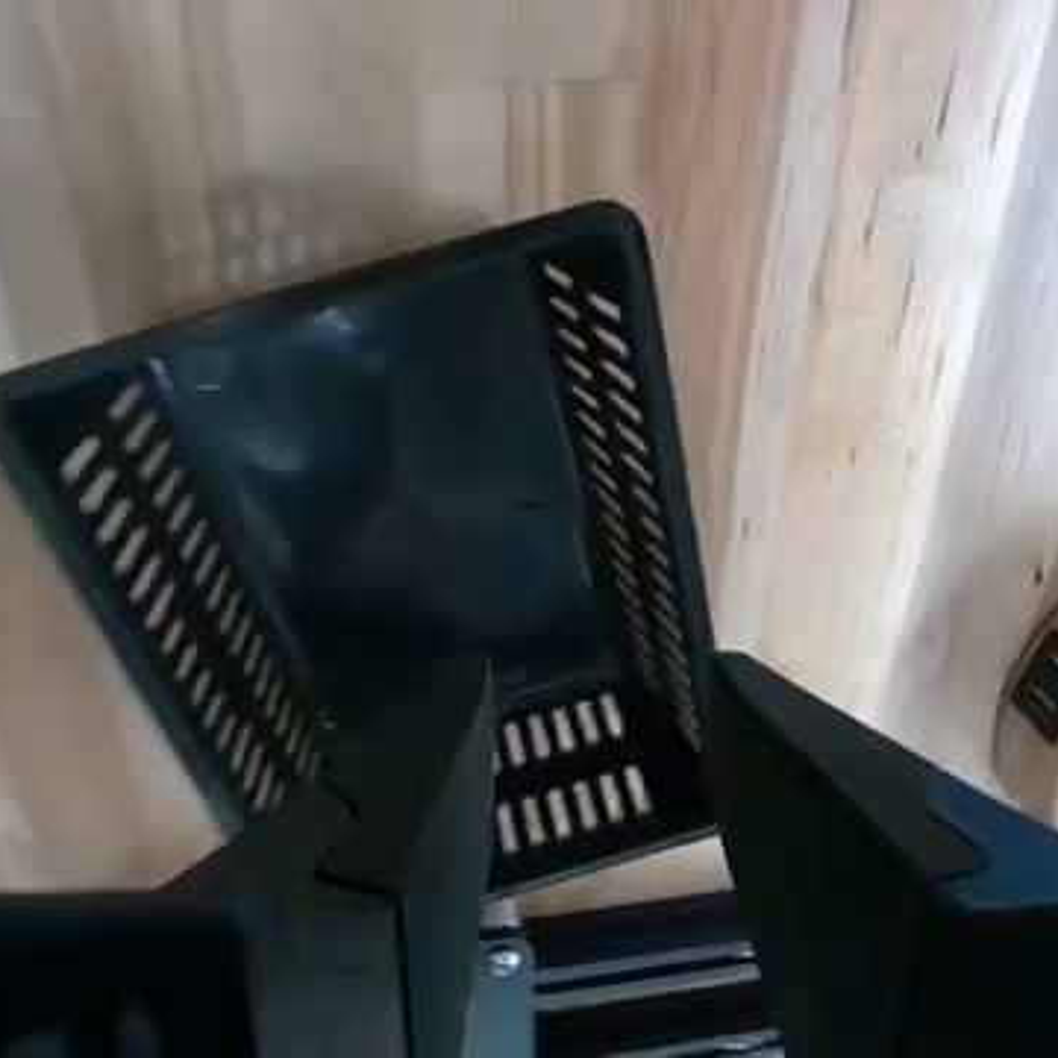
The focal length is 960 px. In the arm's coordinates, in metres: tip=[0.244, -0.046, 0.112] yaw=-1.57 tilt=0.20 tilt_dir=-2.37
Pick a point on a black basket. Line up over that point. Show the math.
Black basket: at (348, 474)
Spot straight below the gripper: (491, 354)
Error right in the picture ≈ -0.034 m
Error up in the picture ≈ -0.028 m
Picture right, in the arm's axes = (cos(yaw), sin(yaw)) = (cos(-1.57), sin(-1.57)) = (0.001, -1.000)
Picture up, in the arm's axes = (-sin(yaw), cos(yaw)) = (1.000, 0.001)
Move = error right × picture right + error up × picture up = -0.034 × (0.001, -1.000) + (-0.028) × (1.000, 0.001) = (-0.028, 0.034) m
New position = tip + move = (0.244, -0.046) + (-0.028, 0.034) = (0.216, -0.012) m
Distance to move = √((-0.028)² + 0.034²) = 0.044 m
Lined up before the move (within 0.02 m)? 0.044 ≥ 0.02, so no
